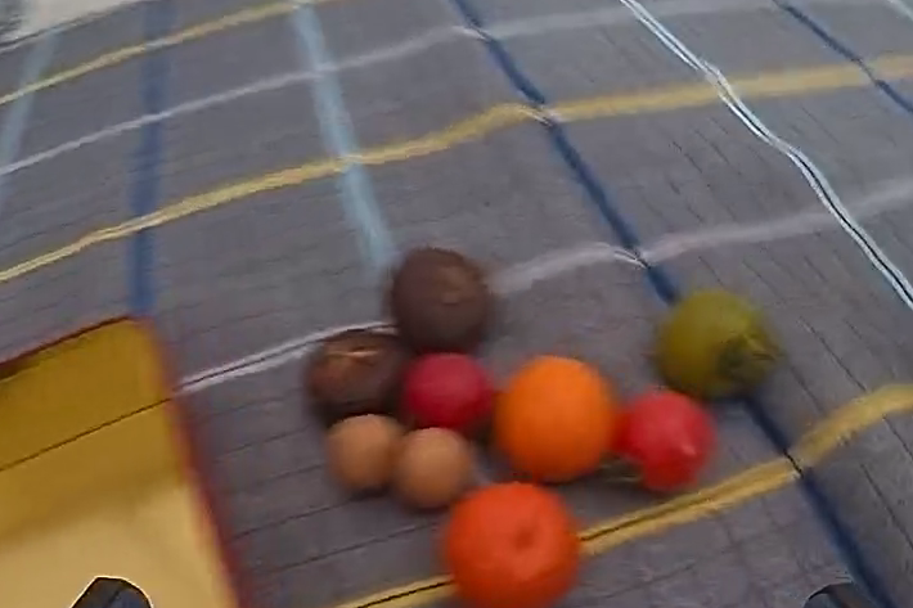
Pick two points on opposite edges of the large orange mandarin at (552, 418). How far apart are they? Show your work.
True span: about 3.8 cm
Opposite edges: (495, 409), (617, 430)
Span in the image = sqrt((617 - 495)^2 + (430 - 409)^2) = 124 px
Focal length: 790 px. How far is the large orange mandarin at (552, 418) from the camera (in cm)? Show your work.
Depth = focal length * true span / span in the image = 790 * 3.8 / 124 = 24.2 cm
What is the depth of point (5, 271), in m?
0.344
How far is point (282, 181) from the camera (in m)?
0.366
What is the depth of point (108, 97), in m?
0.448
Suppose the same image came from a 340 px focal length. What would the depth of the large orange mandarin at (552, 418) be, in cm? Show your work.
Depth = focal length * true span / span in the image = 340 * 3.8 / 124 = 10.4 cm
